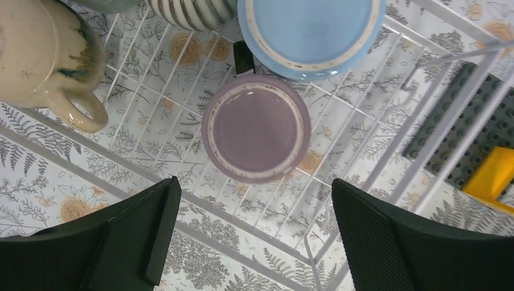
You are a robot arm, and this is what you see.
Query: Q: lateral offset of the light blue ceramic mug at pixel x=309, y=36 from the end effector's fingertips.
(A) 0.037 m to the left
(B) 0.037 m to the right
Result: (B) 0.037 m to the right
Query: How much more must the gripper move forward for its fingers to be level with the light blue ceramic mug at pixel x=309, y=36?
(A) 0.258 m
(B) 0.092 m
(C) 0.154 m
(D) 0.431 m
Result: (B) 0.092 m
Query: What's the along-axis gap between the gripper tips and the tan mug at pixel x=52, y=54?
(A) 0.057 m
(B) 0.106 m
Result: (B) 0.106 m
